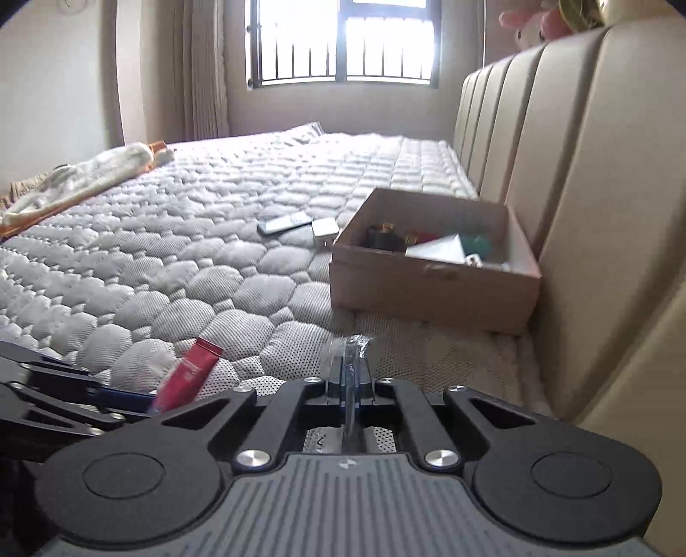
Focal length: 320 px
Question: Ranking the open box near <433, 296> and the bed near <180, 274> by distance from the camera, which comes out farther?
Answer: bed

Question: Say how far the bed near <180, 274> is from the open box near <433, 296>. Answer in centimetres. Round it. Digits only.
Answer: 31

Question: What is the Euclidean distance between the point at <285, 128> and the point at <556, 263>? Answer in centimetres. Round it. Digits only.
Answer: 231

